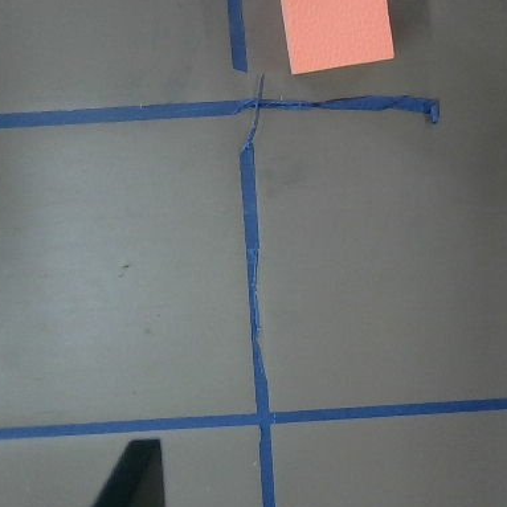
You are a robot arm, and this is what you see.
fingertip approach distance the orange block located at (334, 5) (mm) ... 207
